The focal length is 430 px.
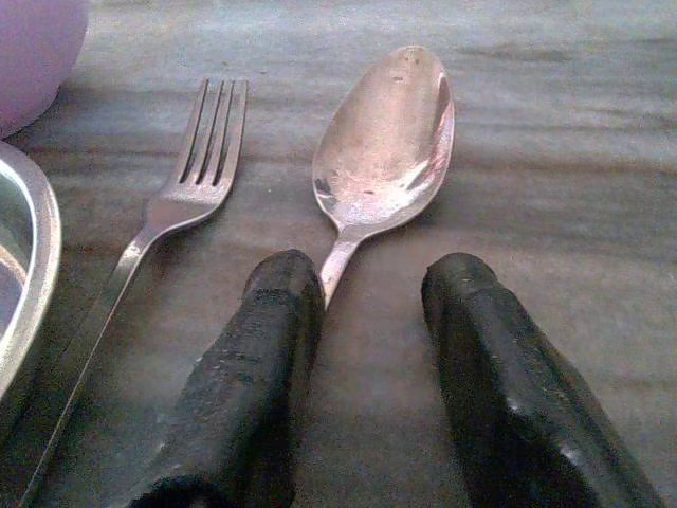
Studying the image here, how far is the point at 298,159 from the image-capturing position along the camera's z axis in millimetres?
135

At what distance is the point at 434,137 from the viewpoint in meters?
0.13

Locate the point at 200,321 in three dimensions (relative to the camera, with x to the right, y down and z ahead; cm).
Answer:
(-3.2, 1.7, 10.0)

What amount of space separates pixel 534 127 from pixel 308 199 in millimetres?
77

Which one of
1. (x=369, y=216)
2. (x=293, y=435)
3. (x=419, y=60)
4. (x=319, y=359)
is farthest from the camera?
(x=419, y=60)

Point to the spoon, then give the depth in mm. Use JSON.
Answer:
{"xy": [386, 148], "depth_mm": 134}

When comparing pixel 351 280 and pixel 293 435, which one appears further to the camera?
pixel 351 280

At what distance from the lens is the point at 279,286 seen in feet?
0.28

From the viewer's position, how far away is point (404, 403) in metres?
0.09

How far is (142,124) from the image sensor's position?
15.2 cm

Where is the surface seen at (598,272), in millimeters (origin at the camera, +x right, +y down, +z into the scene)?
(64, 6, 101)

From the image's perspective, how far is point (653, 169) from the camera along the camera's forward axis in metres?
0.12

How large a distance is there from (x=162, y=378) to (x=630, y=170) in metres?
0.14

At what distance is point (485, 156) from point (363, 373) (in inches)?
3.03

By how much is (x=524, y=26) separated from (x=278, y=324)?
0.586 ft

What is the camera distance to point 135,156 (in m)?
0.14

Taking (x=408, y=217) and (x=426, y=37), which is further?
(x=426, y=37)

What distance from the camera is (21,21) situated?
124mm
